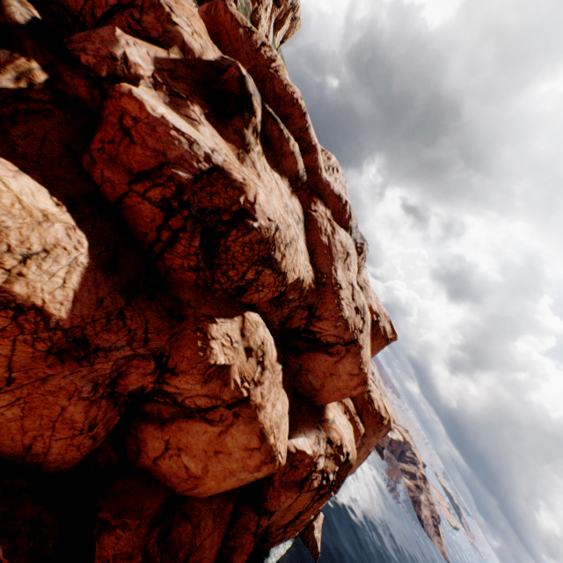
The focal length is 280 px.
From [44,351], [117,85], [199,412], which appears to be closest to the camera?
[44,351]

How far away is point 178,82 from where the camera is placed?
2253 centimetres

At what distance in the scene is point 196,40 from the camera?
24312mm

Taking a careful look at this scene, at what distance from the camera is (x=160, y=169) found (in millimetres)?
18094

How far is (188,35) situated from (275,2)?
78688 mm

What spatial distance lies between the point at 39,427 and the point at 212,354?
10668 millimetres

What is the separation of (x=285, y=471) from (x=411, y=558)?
285 feet

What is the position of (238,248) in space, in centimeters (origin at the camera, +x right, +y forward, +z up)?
(-312, 2056, 241)

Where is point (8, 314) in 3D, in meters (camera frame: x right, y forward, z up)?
(-11.91, 12.27, -1.44)

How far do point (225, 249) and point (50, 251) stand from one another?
10.1 meters

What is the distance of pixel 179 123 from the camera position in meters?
18.9

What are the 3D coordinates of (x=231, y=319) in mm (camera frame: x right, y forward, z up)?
(-3937, 22297, -3031)

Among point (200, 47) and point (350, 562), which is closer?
point (200, 47)

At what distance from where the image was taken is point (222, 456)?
22.4 meters

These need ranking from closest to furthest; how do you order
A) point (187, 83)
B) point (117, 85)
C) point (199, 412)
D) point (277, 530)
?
1. point (117, 85)
2. point (199, 412)
3. point (187, 83)
4. point (277, 530)

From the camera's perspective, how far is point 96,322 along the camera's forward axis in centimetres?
1590

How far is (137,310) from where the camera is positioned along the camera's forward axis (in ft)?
58.3

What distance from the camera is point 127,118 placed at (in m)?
17.3

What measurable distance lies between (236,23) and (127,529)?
46.1 meters

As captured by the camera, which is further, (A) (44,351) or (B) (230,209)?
(B) (230,209)

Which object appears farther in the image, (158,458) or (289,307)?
(289,307)

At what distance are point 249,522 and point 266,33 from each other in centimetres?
10649

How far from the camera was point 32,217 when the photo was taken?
12.7m
